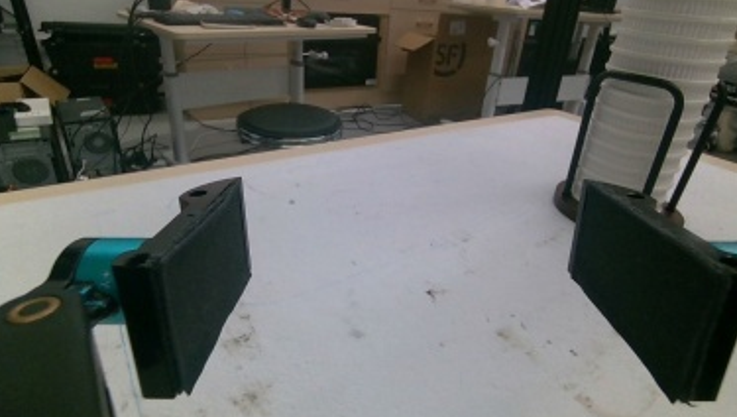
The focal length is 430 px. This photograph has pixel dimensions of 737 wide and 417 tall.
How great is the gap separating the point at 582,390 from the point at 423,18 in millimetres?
3147

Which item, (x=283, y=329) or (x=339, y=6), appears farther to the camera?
(x=339, y=6)

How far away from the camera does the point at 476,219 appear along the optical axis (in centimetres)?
36.8

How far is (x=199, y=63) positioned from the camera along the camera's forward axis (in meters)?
2.121

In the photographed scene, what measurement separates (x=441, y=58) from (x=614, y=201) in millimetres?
2725

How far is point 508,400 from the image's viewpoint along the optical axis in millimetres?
209

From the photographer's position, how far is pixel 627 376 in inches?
8.91

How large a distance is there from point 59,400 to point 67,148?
1.707m

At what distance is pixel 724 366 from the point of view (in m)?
0.066

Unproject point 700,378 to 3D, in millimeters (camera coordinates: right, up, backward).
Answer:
(52, -27, -67)

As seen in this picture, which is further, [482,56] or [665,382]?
[482,56]

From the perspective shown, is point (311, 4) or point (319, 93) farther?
point (319, 93)

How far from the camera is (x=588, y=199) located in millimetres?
99

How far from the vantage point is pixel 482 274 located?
11.75 inches

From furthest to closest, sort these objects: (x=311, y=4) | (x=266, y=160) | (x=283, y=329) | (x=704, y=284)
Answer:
(x=311, y=4)
(x=266, y=160)
(x=283, y=329)
(x=704, y=284)

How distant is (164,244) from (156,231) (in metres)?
0.283

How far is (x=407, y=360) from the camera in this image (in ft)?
0.746

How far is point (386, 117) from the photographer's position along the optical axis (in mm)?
2865

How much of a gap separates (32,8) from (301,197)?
9.496 feet

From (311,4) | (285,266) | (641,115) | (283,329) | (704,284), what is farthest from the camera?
(311,4)

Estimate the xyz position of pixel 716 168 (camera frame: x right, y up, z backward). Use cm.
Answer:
(43.5, 5.0, -52.6)

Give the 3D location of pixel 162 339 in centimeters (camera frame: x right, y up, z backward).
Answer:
(-3.2, -2.0, -6.6)

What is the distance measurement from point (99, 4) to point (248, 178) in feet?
9.214
